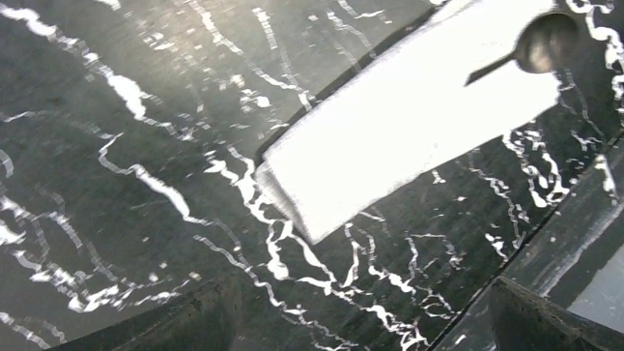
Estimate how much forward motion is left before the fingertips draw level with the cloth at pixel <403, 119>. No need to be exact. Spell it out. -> one hundred eighty millimetres
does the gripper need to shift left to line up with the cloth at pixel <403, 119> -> no
